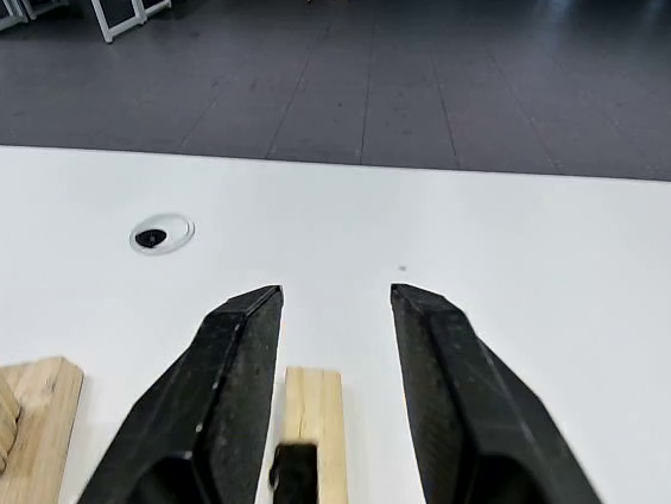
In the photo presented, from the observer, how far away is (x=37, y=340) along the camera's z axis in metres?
0.262

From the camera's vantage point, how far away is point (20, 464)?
18.4 centimetres

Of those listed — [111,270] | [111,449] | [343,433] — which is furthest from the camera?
[111,270]

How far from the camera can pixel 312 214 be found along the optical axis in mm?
371

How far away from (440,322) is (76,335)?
292 millimetres

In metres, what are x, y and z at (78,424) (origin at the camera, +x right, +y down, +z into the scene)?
(-0.159, 0.107, 0.219)

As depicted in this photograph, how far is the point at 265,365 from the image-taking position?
79mm

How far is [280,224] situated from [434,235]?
0.150 metres

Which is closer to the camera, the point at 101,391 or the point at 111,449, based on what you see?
the point at 111,449

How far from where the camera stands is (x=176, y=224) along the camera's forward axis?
0.359 metres

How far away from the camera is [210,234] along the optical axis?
348 mm

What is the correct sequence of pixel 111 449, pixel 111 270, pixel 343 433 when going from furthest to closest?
1. pixel 111 270
2. pixel 343 433
3. pixel 111 449

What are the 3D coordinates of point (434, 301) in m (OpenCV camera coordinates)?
(0.022, 0.011, 0.081)

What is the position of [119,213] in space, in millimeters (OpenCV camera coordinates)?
(-217, -38, 369)

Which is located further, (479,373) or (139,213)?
(139,213)

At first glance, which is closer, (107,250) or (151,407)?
(151,407)

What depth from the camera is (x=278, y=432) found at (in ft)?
0.698

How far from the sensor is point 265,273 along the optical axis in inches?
12.32

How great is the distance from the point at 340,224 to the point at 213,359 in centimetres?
30.2

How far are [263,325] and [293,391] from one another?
154mm

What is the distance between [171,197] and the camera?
15.21 inches

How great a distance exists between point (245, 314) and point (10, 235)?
397 mm

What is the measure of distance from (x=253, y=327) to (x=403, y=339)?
35mm
